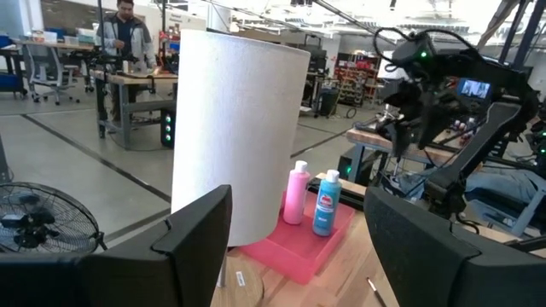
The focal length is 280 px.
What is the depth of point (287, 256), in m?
0.520
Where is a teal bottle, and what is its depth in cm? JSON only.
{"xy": [330, 184], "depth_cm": 64.2}
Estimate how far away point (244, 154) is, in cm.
31.2
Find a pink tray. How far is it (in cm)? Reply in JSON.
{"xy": [302, 246], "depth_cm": 63.9}
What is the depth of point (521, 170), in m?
1.778
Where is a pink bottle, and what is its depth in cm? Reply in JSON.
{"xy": [299, 179], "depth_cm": 67.7}
